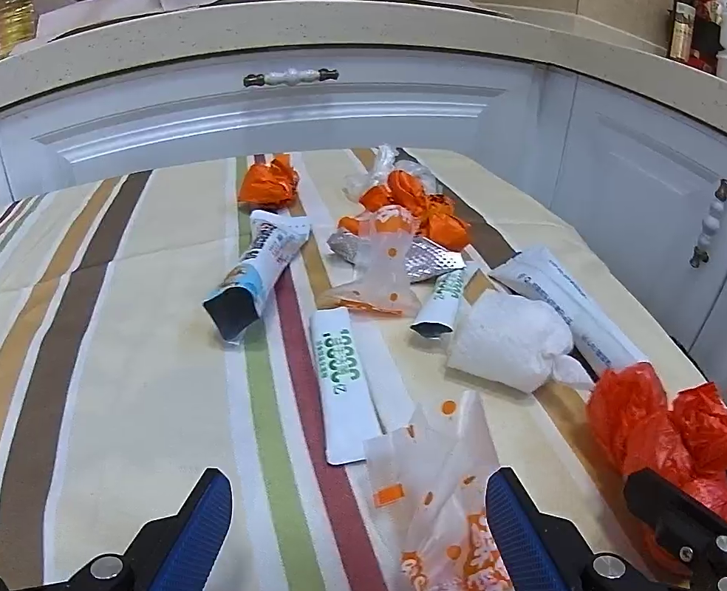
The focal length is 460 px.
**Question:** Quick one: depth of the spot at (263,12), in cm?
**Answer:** Around 45.7 centimeters.

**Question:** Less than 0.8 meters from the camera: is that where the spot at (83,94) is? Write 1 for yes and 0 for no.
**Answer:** 1

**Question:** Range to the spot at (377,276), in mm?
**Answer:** Around 229 millimeters.

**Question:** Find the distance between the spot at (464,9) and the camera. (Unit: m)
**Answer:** Around 0.564 meters.

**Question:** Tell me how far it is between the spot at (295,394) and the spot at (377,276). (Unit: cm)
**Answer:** Around 7.2 centimeters.

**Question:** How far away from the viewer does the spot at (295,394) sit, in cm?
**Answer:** Around 19.8 centimeters.

